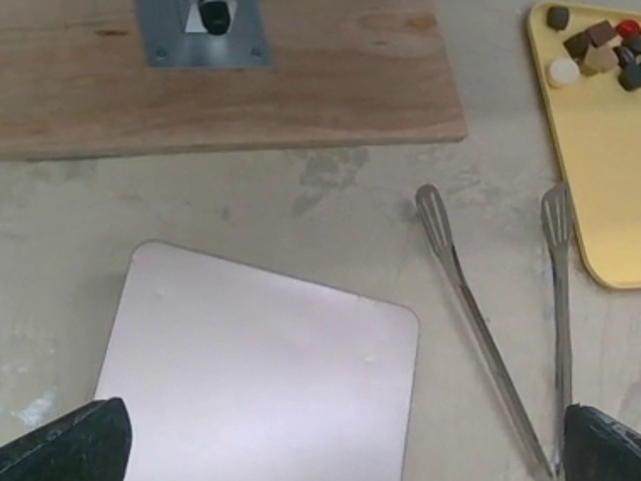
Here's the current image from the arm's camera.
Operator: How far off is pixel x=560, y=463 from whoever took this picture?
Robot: approximately 0.582 m
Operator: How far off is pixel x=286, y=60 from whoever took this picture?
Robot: approximately 0.619 m
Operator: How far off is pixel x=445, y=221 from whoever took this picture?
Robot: approximately 0.626 m
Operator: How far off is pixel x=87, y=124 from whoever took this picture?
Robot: approximately 0.544 m
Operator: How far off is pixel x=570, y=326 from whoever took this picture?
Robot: approximately 0.633 m
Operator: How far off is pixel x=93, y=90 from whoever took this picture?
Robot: approximately 0.555 m
